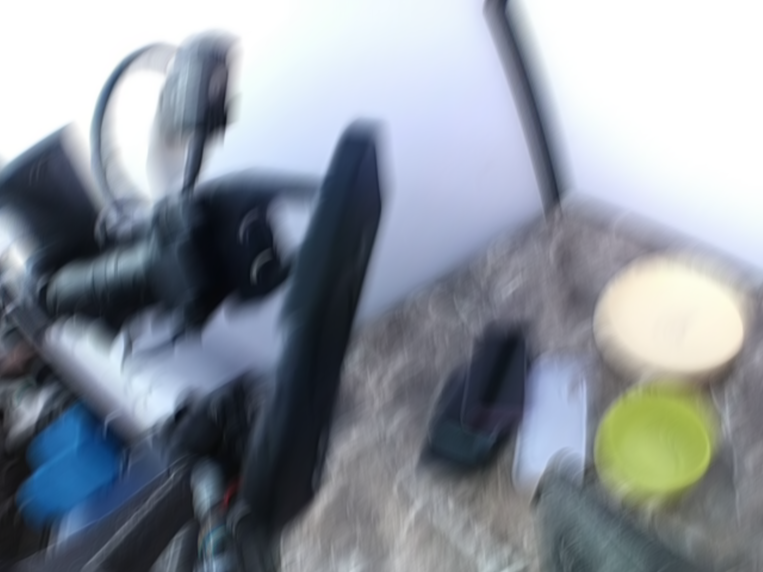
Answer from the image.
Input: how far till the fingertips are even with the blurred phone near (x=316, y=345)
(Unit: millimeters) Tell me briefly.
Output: 46 mm in the pointing direction.
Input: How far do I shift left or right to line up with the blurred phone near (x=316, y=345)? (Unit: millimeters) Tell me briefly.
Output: It comes to 18 mm to the left.
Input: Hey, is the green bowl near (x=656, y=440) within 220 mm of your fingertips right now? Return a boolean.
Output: false
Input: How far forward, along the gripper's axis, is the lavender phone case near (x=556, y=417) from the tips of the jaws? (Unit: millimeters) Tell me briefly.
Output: About 244 mm along the axis.
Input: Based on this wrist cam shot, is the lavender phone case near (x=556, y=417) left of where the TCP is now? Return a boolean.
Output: false
